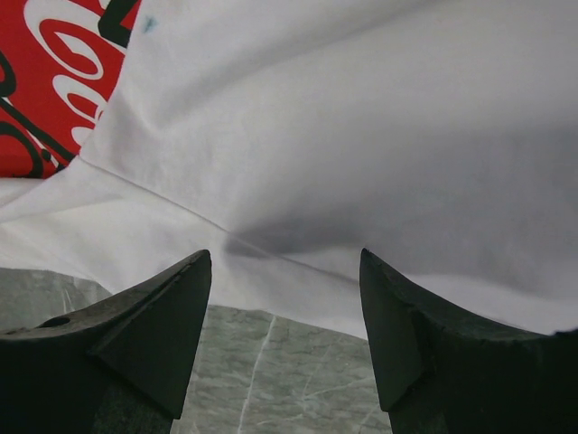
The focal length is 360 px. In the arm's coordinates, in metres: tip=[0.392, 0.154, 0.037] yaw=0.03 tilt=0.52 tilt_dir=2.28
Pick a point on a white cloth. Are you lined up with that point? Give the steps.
White cloth: at (282, 137)
Going straight down, the gripper lands at: (300, 235)
Gap right in the picture ~ -0.008 m
Gap up in the picture ~ 0.046 m
Picture right, in the arm's axes = (cos(yaw), sin(yaw)) = (cos(0.03), sin(0.03)) = (1.000, 0.030)
Picture up, in the arm's axes = (-sin(yaw), cos(yaw)) = (-0.030, 1.000)
Move = gap right * picture right + gap up * picture up = -0.008 * (1.000, 0.030) + 0.046 * (-0.030, 1.000) = (-0.009, 0.046) m
Target = tip + move = (0.392, 0.154) + (-0.009, 0.046) = (0.383, 0.200) m
Length of the move = sqrt((-0.009)**2 + 0.046**2) = 0.047 m
Lined up (within 0.02 m)? 0.047 >= 0.02, so no
